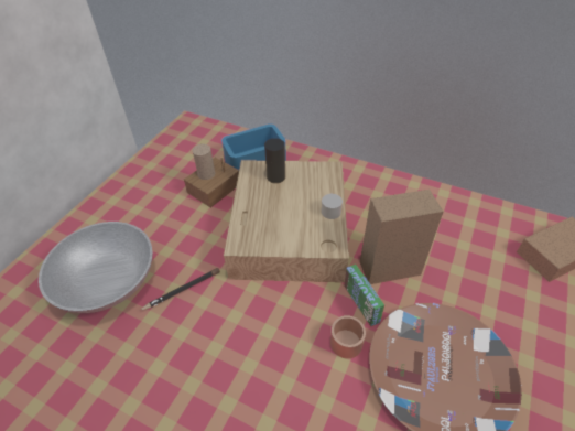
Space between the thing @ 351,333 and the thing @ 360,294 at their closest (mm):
19 millimeters
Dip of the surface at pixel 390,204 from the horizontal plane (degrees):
0 degrees
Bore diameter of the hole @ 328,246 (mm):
21 millimeters
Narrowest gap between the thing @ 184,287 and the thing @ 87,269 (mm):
21 millimeters
